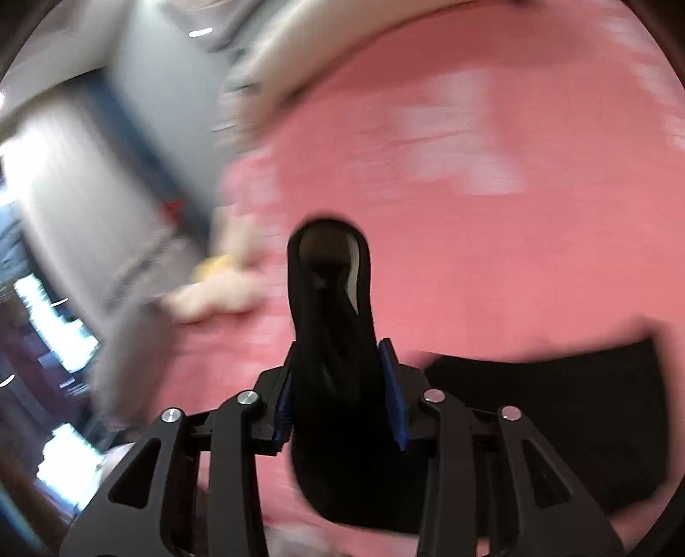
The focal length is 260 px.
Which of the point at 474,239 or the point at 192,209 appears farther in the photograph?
the point at 192,209

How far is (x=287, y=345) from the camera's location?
2.045 ft

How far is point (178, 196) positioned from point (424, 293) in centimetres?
123.8

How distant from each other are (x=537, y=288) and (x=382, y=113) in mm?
474

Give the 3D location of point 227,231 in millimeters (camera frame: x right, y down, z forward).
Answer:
(-410, -177, 892)

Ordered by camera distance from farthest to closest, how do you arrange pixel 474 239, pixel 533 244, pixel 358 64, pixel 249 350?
pixel 249 350 > pixel 358 64 > pixel 474 239 > pixel 533 244

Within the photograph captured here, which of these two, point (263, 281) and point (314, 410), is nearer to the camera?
point (314, 410)

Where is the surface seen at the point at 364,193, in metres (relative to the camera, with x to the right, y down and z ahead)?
(0.054, -0.192, 0.560)

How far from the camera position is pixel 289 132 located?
651 millimetres

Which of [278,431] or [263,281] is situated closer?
[278,431]

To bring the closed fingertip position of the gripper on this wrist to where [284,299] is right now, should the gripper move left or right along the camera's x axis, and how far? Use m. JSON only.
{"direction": "left", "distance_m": 0.155}

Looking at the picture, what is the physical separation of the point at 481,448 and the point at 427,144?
55.1cm

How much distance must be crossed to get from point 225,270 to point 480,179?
80.3 centimetres

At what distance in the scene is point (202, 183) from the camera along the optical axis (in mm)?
1145

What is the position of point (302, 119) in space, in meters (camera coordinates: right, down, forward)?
(-0.102, -0.434, 0.616)

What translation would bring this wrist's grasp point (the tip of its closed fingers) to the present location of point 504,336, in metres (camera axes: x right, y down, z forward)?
(0.225, 0.040, 0.178)

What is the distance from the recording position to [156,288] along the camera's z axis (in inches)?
38.07

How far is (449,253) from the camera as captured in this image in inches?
17.73

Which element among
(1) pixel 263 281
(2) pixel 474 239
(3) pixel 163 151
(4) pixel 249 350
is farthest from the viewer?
(3) pixel 163 151

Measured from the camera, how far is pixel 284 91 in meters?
0.606

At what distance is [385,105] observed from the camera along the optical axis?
19.55 inches

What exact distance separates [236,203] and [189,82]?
0.670 m

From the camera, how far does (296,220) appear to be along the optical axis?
69.5 cm

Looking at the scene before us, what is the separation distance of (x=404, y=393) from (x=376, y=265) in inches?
18.62

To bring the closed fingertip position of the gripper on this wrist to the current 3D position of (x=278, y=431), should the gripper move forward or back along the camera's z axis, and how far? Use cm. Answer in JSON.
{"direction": "back", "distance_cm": 6.5}

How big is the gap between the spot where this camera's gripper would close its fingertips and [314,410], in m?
0.048

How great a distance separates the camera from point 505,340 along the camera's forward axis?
0.302 metres
